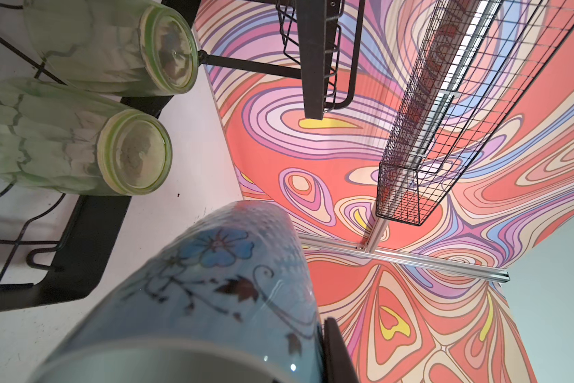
* **the green tumbler @ (69, 141) vertical misalignment, end effector frame:** 0.05 m up
* **gripper approach offset of the green tumbler @ (69, 141):** 0.09 m
* **the green tumbler @ (69, 141) L-R distance from jaws:** 0.16 m to the left
